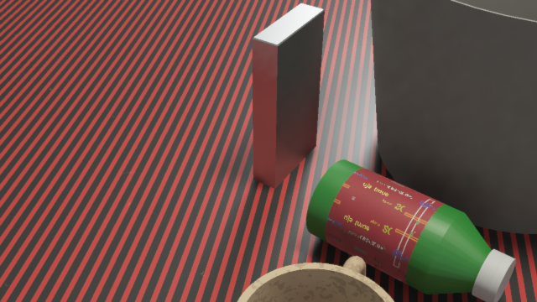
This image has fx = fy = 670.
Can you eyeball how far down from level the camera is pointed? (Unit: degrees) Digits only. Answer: 37
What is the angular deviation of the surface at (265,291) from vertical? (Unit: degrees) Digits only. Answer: 1
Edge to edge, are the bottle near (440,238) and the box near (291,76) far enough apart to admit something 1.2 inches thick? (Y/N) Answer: Y
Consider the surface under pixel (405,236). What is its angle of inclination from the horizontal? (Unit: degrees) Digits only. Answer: 48
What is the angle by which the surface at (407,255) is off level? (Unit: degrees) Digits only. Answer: 68
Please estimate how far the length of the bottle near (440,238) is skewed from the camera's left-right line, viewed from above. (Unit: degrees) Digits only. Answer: 38
